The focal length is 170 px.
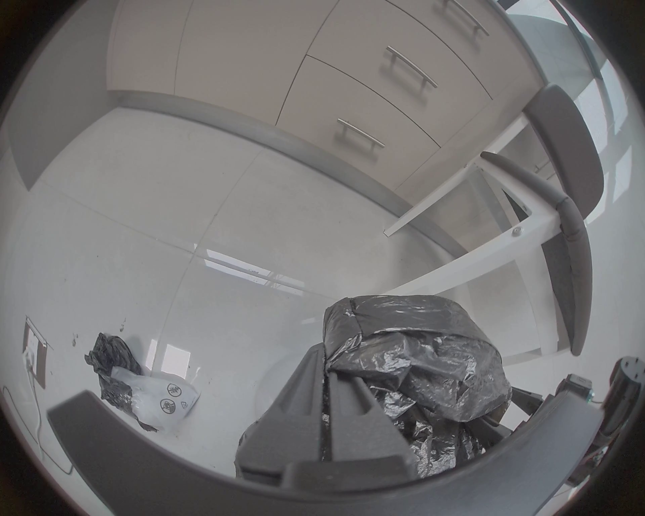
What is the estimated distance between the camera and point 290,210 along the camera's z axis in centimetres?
46.8

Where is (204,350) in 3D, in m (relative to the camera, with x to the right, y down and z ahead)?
(-0.204, 0.161, 0.244)

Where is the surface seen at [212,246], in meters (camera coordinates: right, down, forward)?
(-0.230, -0.024, 0.329)

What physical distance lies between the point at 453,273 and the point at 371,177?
1.545 feet

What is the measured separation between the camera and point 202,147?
415 mm

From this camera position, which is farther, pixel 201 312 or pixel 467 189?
pixel 467 189

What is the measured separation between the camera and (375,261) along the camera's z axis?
1.776ft

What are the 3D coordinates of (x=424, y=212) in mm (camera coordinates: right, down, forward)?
(417, -186, 634)

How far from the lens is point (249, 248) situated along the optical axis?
1.208ft

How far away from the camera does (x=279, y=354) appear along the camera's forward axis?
0.993ft

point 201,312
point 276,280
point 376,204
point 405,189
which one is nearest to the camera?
point 201,312

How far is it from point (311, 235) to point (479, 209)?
2.265 ft

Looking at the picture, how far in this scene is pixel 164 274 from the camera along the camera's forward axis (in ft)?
0.848

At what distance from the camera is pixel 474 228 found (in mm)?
631

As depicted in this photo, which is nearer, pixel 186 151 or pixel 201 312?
pixel 201 312

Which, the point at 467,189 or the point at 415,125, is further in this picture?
the point at 467,189

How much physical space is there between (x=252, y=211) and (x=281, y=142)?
31.0cm

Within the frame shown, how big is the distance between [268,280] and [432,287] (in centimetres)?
30.6

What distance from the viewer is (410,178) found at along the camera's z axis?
1.716ft

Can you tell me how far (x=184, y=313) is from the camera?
0.252 metres

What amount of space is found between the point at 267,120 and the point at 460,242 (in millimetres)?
967

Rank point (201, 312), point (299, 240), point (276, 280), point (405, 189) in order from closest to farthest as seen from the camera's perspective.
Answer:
point (201, 312)
point (276, 280)
point (299, 240)
point (405, 189)

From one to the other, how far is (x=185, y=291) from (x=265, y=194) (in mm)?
316
